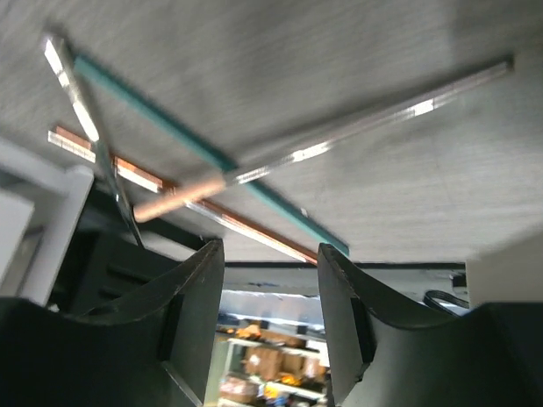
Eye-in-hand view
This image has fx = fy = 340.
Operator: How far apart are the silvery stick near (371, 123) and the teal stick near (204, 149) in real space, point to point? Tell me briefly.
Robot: Close to 7.0 cm.
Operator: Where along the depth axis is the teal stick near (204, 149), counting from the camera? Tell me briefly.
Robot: Maybe 14.7 cm.
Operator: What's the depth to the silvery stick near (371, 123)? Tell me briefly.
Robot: About 11.4 cm from the camera.
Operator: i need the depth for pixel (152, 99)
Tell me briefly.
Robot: Around 12.3 cm.
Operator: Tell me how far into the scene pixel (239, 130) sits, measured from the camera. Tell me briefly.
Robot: About 13.2 cm from the camera.
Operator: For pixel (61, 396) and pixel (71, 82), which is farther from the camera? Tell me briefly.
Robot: Pixel (71, 82) is the farther one.
